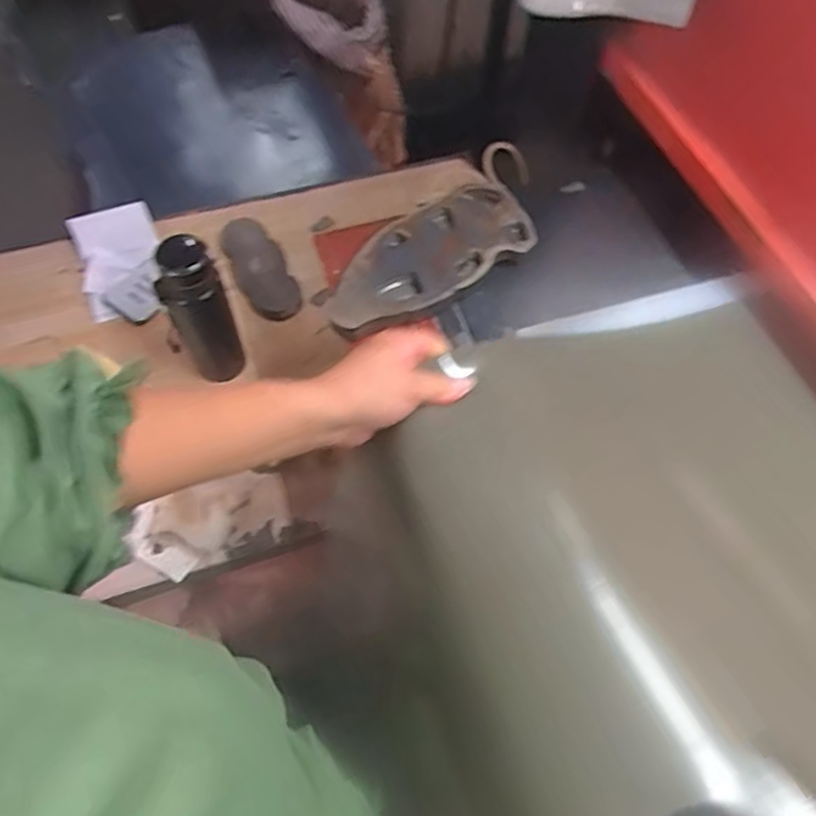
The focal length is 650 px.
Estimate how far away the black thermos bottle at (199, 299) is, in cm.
84.5
